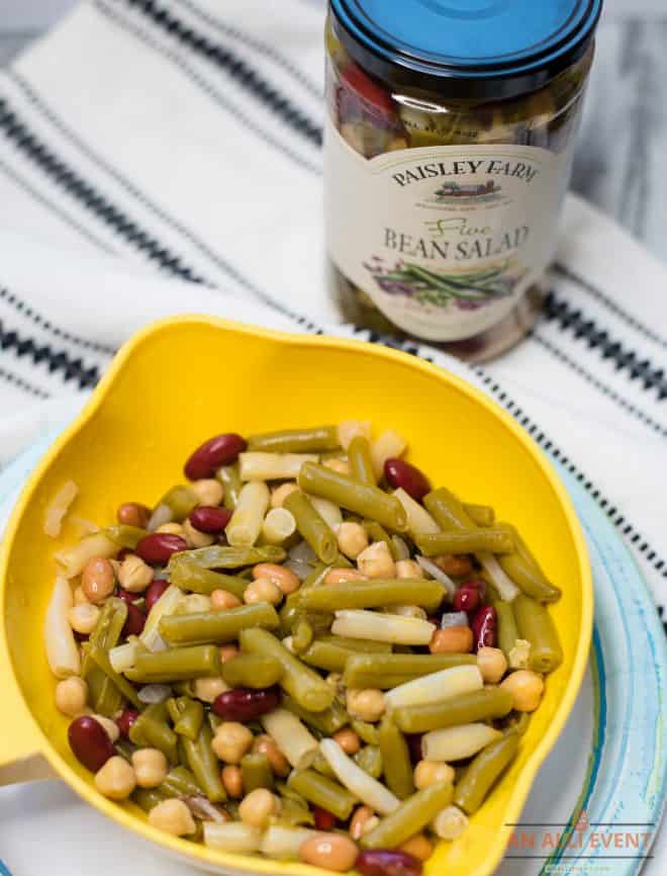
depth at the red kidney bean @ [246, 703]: 52.7 cm
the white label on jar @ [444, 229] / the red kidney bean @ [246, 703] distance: 17.6 cm
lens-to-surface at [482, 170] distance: 58.3 cm
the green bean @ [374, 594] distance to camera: 54.2 cm
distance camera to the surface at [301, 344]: 59.7 cm
